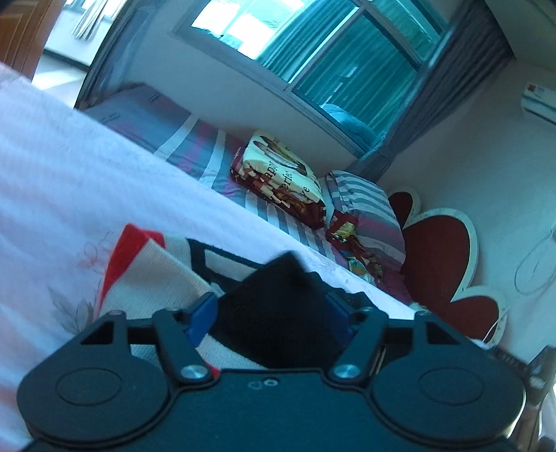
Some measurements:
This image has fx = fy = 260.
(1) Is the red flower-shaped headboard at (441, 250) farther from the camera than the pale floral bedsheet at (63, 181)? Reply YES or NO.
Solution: YES
